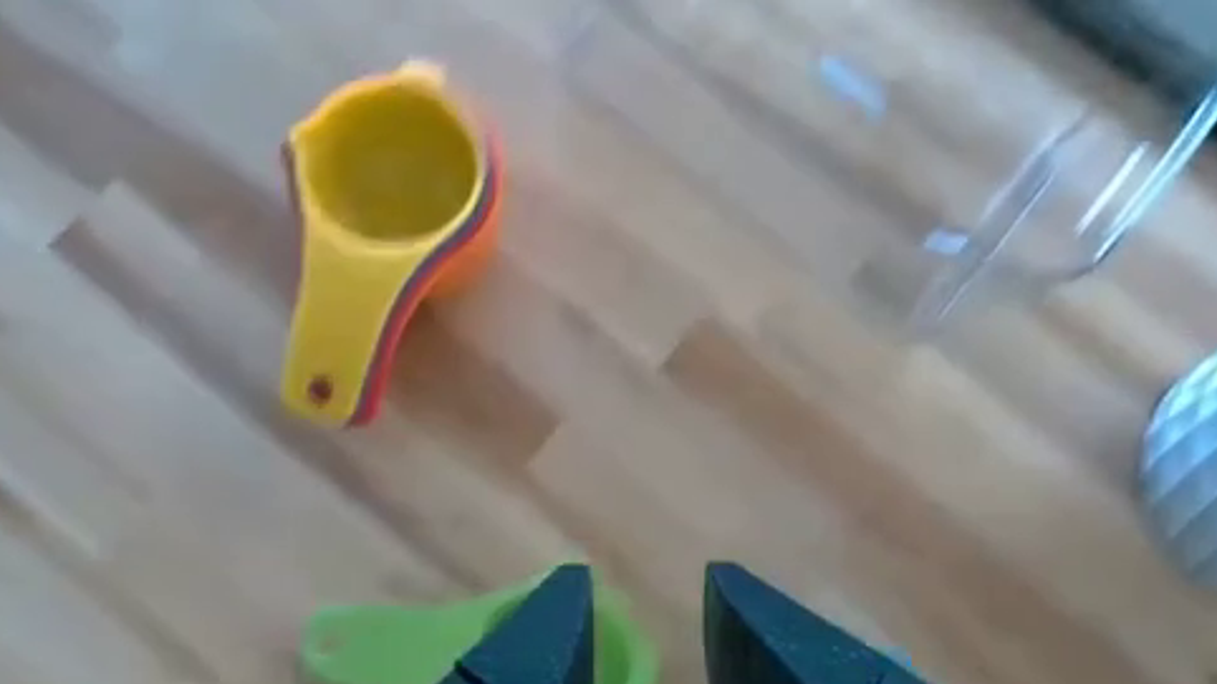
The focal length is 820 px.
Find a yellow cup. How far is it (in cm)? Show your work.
Pixel: (392, 162)
Edges: (389, 370), (392, 75)
Size in pixels = √((392 − 389)² + (370 − 75)²) = 295 px
Real size ≈ 11.7 cm
Depth = focal length × real size / size in pixels = 820 × 11.7 / 295 = 32.5 cm
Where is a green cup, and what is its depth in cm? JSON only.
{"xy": [374, 647], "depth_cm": 32.5}
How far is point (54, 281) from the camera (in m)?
0.365
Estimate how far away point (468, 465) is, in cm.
36.3
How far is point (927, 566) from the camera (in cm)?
36.9
